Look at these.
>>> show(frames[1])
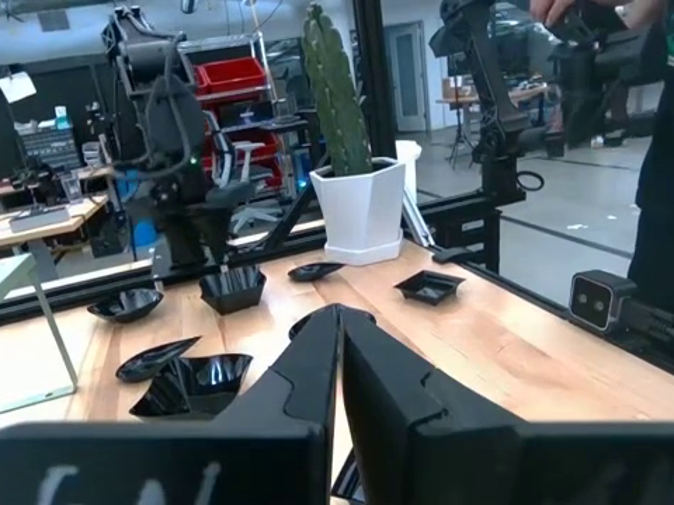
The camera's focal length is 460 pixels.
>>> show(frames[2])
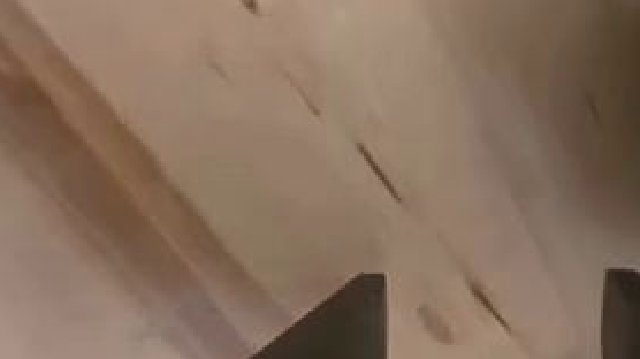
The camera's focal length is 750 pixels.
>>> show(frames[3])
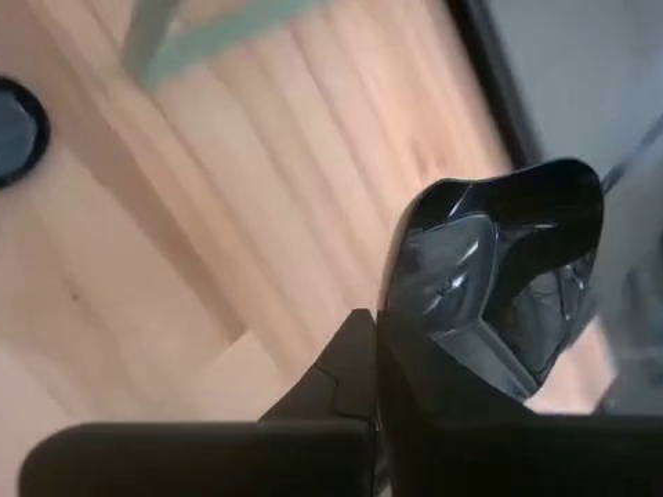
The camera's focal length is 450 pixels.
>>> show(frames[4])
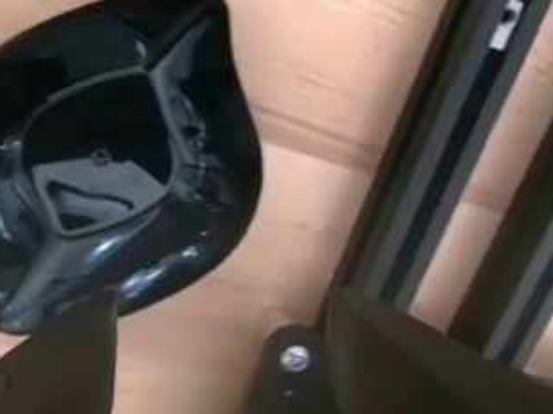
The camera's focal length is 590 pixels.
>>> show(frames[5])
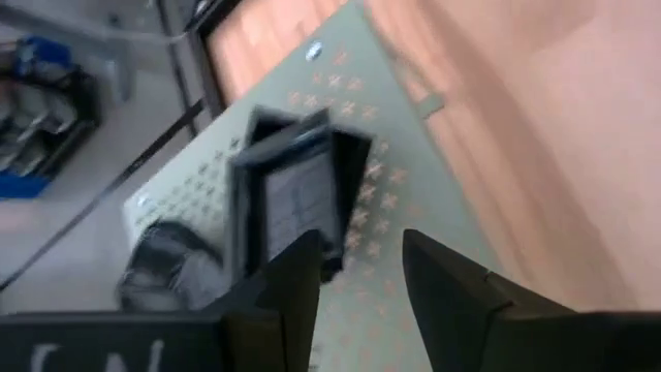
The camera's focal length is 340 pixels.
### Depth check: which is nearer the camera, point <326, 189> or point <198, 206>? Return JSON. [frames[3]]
{"result": "point <198, 206>"}

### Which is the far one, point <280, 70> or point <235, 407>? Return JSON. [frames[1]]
{"result": "point <280, 70>"}

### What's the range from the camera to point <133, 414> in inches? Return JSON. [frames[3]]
{"result_in": 8.5}

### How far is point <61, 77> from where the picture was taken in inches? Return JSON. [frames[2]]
{"result_in": 3.6}

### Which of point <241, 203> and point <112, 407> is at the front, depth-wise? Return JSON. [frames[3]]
{"result": "point <112, 407>"}

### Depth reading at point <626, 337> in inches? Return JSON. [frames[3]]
{"result_in": 83.0}

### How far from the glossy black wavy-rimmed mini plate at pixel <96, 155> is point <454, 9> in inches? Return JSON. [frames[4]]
{"result_in": 4.5}

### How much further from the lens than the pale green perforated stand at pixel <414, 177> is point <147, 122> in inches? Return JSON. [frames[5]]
{"result_in": 79.5}

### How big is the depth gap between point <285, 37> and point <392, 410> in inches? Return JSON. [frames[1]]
{"result_in": 149.0}

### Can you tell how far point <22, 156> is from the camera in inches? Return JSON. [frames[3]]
{"result_in": 7.3}

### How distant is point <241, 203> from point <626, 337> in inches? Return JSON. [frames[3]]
{"result_in": 94.6}

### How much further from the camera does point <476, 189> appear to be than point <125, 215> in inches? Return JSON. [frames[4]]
{"result_in": 2.1}

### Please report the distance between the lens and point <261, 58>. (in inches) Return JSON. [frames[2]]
{"result_in": 3.7}

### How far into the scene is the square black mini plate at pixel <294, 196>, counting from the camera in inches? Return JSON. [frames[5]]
{"result_in": 5.6}

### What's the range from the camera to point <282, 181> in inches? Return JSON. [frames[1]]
{"result_in": 150.5}

